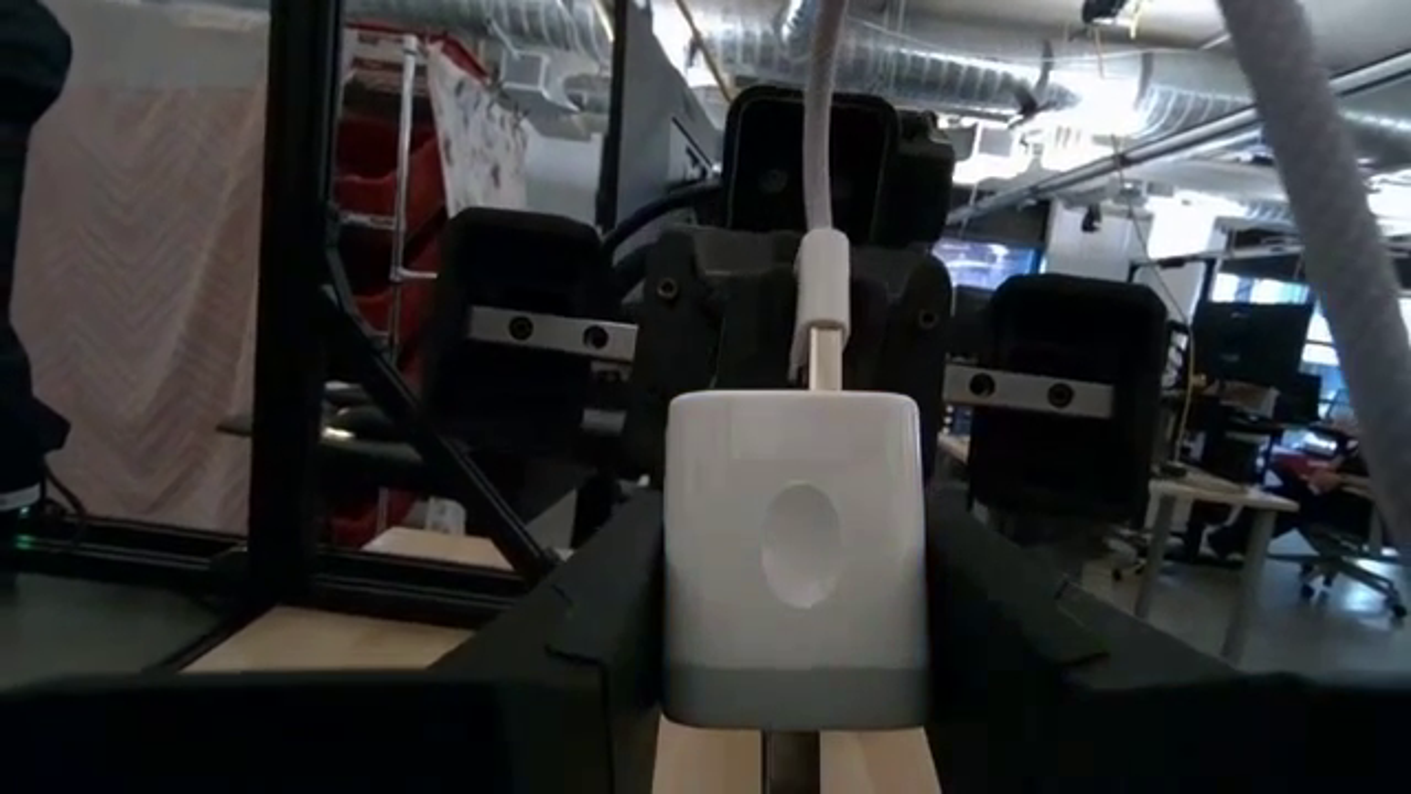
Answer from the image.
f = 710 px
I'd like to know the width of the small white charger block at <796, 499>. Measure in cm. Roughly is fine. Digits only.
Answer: 3
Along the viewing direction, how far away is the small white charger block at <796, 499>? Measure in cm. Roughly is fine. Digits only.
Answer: 8
